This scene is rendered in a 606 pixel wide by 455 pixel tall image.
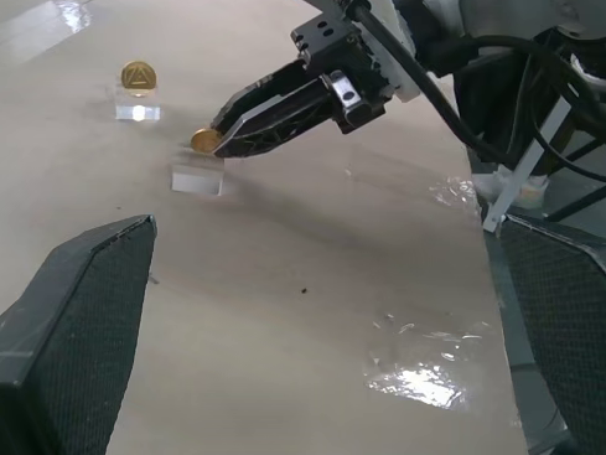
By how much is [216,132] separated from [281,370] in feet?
0.488

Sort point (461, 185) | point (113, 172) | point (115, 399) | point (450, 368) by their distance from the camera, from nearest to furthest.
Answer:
point (115, 399) < point (450, 368) < point (113, 172) < point (461, 185)

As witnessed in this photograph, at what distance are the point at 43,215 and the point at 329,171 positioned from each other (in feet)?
0.551

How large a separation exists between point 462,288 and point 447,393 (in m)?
0.070

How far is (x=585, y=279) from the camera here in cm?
7.6

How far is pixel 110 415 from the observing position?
0.076 meters

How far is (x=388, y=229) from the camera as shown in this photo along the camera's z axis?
288mm

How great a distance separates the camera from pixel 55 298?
0.065 m

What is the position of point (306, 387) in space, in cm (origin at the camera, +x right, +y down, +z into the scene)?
(0.1, 6.3, 19.8)

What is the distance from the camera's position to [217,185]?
10.95 inches

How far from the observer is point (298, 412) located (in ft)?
0.619

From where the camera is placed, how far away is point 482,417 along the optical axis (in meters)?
0.210

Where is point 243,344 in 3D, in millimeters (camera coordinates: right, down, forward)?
(-25, 48, 205)

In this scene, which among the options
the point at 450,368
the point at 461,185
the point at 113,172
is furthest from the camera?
the point at 461,185

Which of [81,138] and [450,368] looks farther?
[81,138]

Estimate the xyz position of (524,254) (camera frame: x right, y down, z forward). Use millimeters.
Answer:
(41, 5, 94)

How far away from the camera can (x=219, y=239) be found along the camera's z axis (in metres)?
0.248

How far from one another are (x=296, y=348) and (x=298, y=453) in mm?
44

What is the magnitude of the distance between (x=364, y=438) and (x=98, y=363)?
0.140 metres

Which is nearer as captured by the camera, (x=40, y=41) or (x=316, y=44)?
(x=316, y=44)

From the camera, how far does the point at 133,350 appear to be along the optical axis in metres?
0.089

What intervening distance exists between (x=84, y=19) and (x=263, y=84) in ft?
0.835
